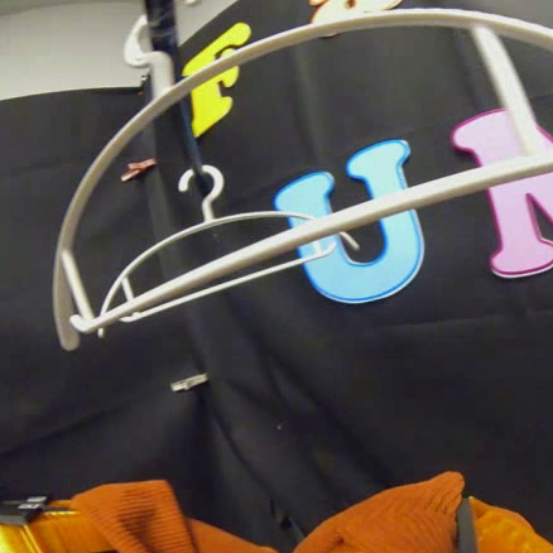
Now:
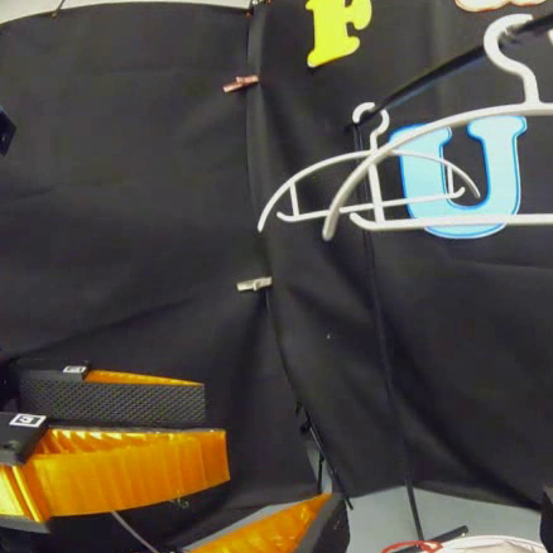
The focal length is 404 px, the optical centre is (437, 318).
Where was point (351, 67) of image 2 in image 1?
[227, 133]
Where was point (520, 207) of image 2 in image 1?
[425, 248]
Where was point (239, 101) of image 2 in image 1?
[139, 189]
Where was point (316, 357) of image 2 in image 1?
[270, 450]
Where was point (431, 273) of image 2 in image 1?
[352, 347]
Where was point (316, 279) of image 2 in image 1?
[250, 369]
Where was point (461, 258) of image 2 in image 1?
[379, 324]
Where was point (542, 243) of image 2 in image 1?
[461, 287]
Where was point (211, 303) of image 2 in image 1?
[149, 407]
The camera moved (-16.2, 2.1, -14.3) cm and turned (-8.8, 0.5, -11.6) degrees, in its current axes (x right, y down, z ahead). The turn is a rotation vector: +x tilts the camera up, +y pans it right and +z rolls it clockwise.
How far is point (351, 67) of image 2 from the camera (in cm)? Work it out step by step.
Same point in image 1: (227, 133)
Lens distortion: too large to triangulate
Depth ≈ 80.4 cm
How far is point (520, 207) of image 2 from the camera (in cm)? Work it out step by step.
Same point in image 1: (425, 248)
Lens distortion: too large to triangulate
Depth ≈ 80.0 cm
